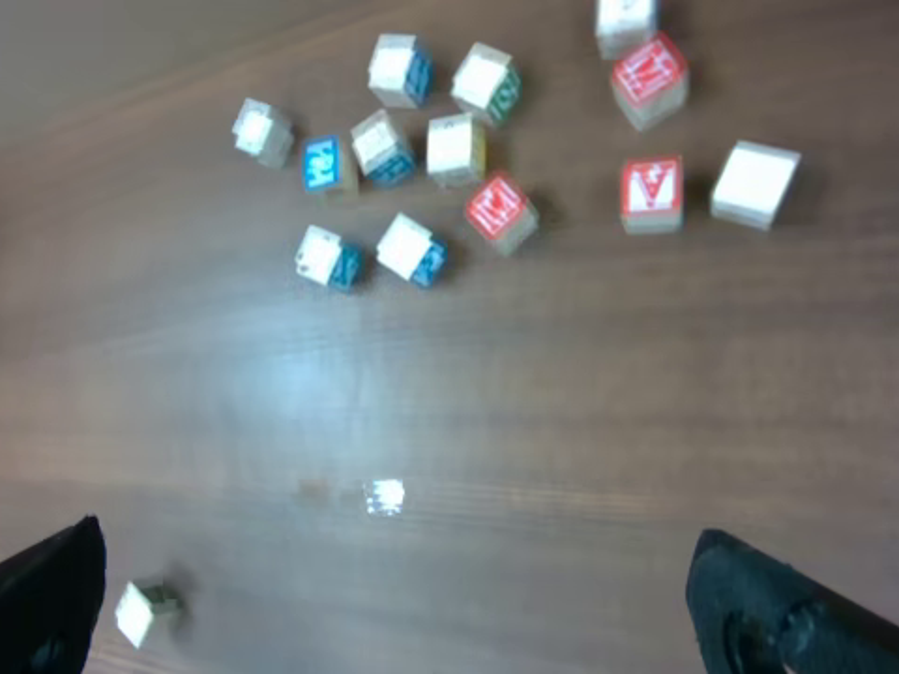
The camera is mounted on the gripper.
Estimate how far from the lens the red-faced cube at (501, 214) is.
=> around 370 mm
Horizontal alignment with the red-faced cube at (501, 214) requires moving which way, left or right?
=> right
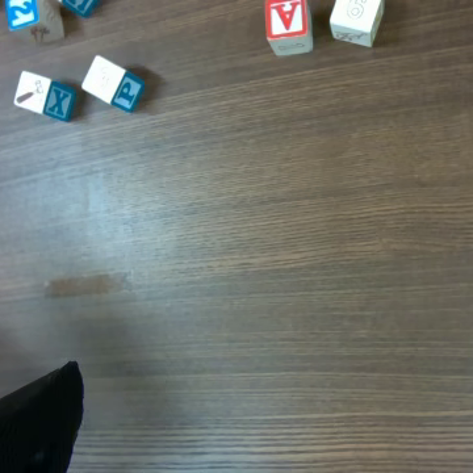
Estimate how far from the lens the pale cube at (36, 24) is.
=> around 353 mm
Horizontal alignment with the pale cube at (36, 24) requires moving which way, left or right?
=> left
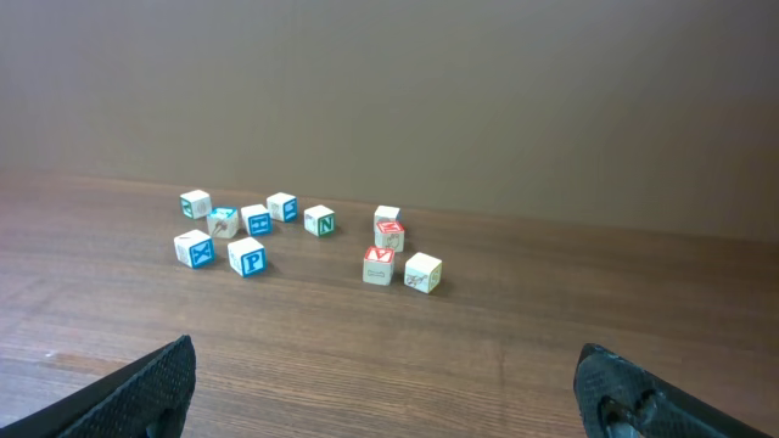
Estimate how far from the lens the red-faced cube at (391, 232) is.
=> around 491 mm
